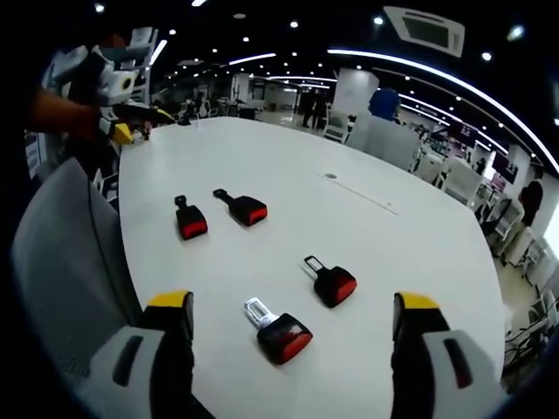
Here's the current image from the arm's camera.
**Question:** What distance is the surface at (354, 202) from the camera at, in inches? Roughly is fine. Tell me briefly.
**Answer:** The estimated depth of the surface at (354, 202) from the camera is 19 in.

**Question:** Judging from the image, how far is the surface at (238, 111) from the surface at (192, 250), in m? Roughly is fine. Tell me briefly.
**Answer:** The distance of the surface at (238, 111) from the surface at (192, 250) is about 6.16 m.

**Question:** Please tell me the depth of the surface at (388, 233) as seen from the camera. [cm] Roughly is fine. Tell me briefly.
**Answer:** Looking through the camera, the surface at (388, 233) is about 38 cm away.

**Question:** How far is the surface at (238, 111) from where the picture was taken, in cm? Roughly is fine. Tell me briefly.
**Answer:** Along the camera's viewing axis, the surface at (238, 111) is 520 cm out.

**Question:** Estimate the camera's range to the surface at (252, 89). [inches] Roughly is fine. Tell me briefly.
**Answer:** The surface at (252, 89) lies at roughly 224 in from the camera.

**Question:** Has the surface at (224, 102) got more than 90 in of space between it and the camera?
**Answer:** yep

